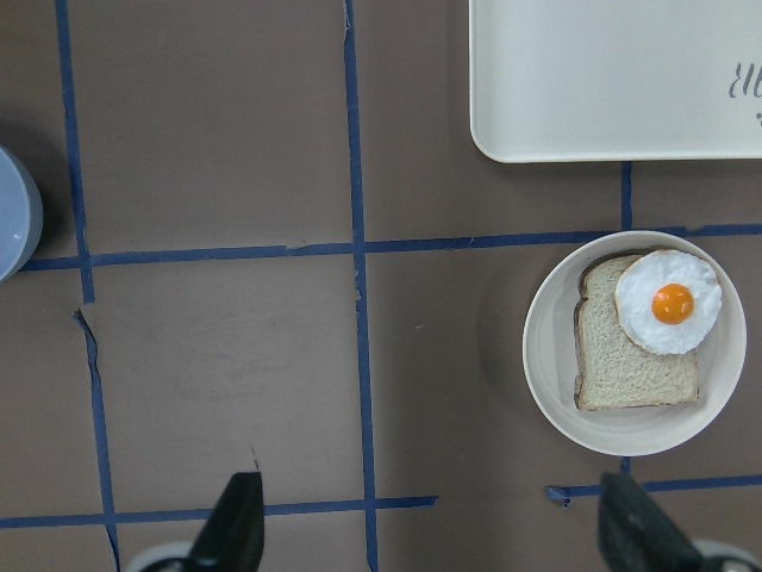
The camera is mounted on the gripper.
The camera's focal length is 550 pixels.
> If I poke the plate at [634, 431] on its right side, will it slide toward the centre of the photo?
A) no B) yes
B) yes
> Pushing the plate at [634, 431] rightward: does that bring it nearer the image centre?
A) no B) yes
A) no
